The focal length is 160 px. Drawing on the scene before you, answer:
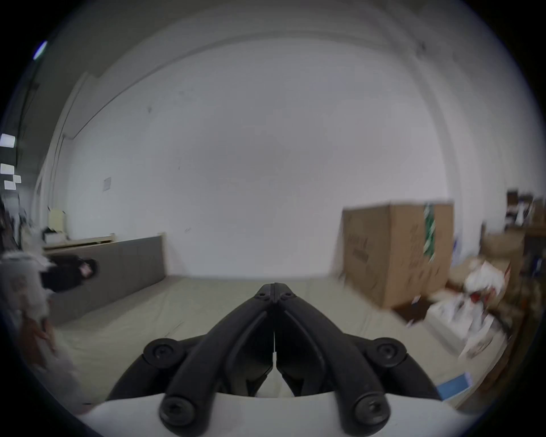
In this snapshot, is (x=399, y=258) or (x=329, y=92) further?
(x=329, y=92)

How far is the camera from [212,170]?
4.068 ft

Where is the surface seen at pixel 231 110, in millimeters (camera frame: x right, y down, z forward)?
(-379, -986, 1232)

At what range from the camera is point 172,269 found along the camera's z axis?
1.244 m

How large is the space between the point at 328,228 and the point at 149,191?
1688 millimetres

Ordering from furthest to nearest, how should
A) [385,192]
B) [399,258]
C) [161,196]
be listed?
[161,196] → [385,192] → [399,258]

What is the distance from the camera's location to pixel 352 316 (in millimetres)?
618

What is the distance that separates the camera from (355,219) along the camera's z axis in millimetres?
968

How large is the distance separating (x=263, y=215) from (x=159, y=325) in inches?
38.32

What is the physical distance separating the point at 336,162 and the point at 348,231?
544mm

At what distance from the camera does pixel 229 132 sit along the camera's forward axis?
4.039ft

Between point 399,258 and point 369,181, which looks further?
point 369,181

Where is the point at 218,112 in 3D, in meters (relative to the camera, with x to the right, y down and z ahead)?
(-0.503, -0.987, 1.241)

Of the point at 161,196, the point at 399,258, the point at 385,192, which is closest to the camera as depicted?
the point at 399,258

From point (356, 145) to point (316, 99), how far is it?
0.564 metres

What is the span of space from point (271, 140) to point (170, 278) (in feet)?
4.751

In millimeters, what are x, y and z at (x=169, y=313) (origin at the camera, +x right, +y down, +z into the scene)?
(-531, 490, 627)

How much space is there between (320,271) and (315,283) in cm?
10.9

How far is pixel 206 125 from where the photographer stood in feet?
4.097

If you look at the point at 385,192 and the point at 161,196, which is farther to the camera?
the point at 161,196

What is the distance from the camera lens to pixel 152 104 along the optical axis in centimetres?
131.7

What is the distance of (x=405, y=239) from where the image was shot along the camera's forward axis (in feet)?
1.826

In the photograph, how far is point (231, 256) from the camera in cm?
121.5
